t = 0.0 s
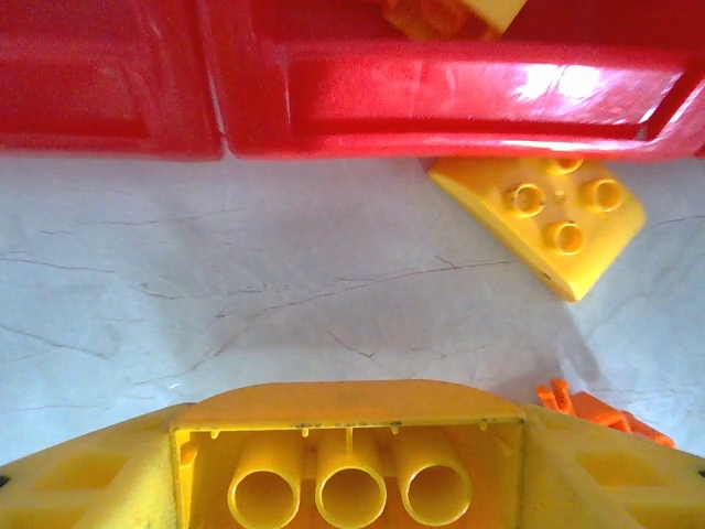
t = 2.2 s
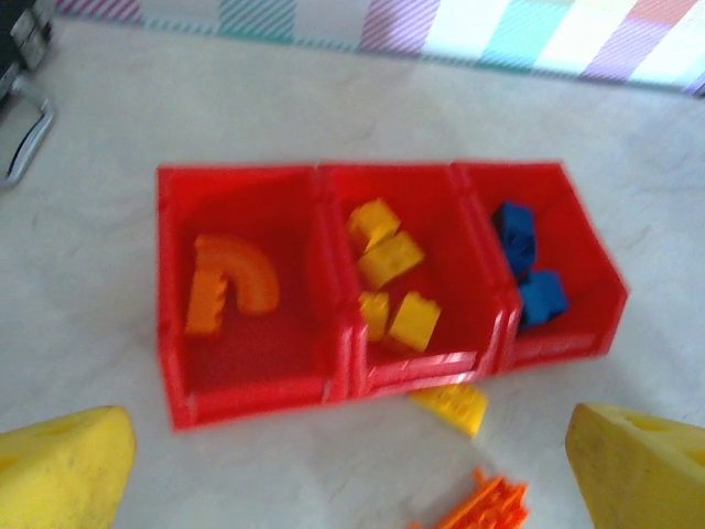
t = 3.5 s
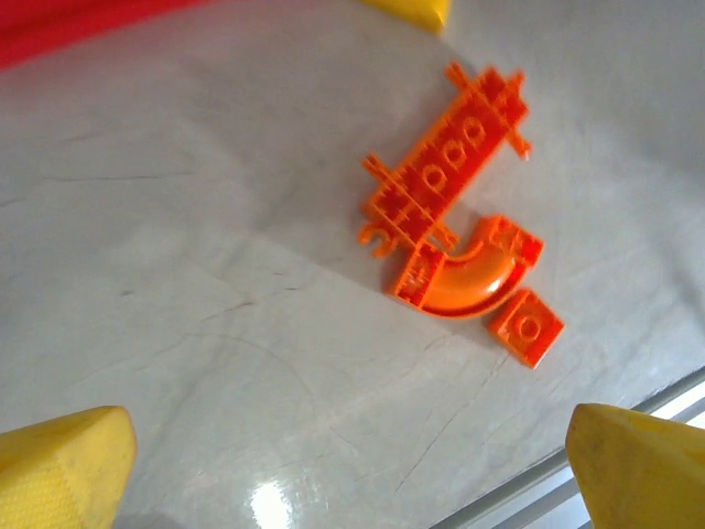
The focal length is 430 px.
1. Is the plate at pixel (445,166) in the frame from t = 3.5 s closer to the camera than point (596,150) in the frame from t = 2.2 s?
yes
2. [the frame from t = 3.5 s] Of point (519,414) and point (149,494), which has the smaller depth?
point (149,494)
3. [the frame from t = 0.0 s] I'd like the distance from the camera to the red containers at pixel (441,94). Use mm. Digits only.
98
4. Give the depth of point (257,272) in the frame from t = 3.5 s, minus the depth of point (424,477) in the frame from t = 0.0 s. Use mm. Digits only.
123
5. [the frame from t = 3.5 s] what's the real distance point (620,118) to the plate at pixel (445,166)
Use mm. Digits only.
137
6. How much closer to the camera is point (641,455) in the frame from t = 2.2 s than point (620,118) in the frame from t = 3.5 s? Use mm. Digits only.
192
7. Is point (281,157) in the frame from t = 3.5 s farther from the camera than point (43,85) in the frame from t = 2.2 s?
no
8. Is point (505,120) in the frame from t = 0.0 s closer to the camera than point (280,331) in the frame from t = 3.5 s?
yes
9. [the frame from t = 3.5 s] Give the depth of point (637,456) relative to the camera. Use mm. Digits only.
73
